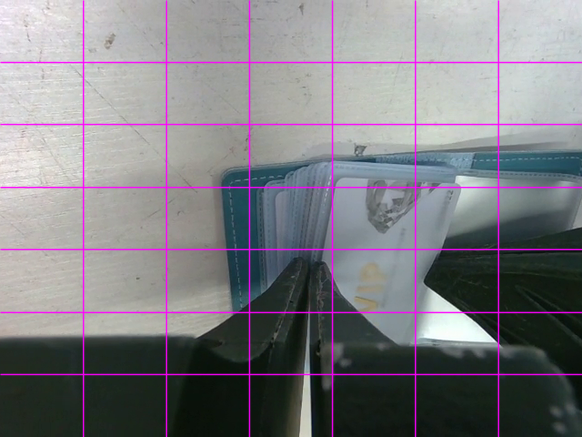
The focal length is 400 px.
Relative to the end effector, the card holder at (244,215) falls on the left.
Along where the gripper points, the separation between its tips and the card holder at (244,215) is one centimetre.
